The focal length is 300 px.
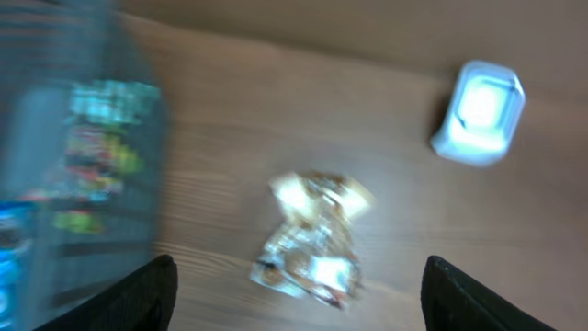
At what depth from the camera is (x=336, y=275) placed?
16.28 inches

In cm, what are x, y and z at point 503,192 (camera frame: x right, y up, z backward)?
(35.2, -4.4, -49.8)

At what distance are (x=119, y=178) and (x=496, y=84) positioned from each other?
521 mm

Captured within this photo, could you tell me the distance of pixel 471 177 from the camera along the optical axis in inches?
19.78

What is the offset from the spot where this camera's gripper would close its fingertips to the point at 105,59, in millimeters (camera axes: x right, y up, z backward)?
(-171, 131, -173)

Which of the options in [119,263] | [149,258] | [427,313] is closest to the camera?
[427,313]

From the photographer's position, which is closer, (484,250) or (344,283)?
(344,283)

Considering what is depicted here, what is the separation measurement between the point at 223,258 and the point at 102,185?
0.773 ft

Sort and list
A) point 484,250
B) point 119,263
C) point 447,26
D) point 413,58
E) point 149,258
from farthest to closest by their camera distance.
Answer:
point 413,58 → point 484,250 → point 447,26 → point 149,258 → point 119,263

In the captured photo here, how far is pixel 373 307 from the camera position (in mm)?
449

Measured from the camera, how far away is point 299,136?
51.0 cm

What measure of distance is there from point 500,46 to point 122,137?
542 mm

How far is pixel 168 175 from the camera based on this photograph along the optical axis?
0.487 m

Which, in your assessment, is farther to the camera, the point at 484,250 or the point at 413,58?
the point at 413,58

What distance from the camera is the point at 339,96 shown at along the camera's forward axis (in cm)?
53.1

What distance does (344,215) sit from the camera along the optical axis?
0.480m

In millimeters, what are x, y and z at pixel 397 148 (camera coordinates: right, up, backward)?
(175, 31, -510)

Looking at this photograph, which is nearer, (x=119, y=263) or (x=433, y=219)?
(x=119, y=263)

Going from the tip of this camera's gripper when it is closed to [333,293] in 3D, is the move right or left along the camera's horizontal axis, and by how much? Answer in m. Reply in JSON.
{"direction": "right", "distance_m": 0.055}

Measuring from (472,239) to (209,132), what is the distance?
467mm

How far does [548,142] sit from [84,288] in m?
0.699

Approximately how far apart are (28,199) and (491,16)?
717 mm

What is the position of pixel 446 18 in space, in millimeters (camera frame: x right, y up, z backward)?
(221, 216, -433)

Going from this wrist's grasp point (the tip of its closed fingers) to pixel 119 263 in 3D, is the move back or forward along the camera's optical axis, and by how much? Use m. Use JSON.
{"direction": "forward", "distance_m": 0.212}

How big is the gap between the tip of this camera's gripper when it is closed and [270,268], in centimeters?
36.8

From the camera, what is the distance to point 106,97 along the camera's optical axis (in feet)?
0.894

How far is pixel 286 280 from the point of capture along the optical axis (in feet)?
1.440
